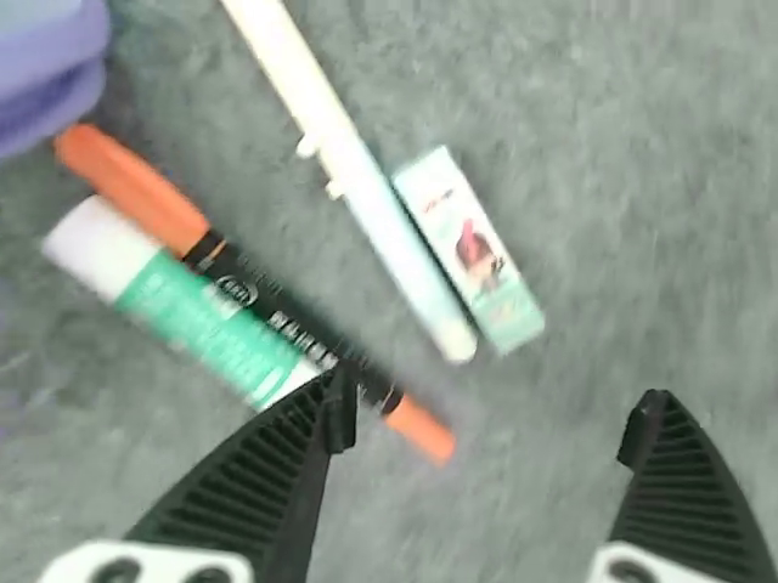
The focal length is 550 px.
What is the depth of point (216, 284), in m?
0.150
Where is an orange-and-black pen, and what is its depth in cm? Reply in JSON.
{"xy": [123, 176], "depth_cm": 13.8}
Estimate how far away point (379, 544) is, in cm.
19.7
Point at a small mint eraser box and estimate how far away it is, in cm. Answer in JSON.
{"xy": [435, 193], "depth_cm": 14.7}
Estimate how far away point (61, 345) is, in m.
0.162
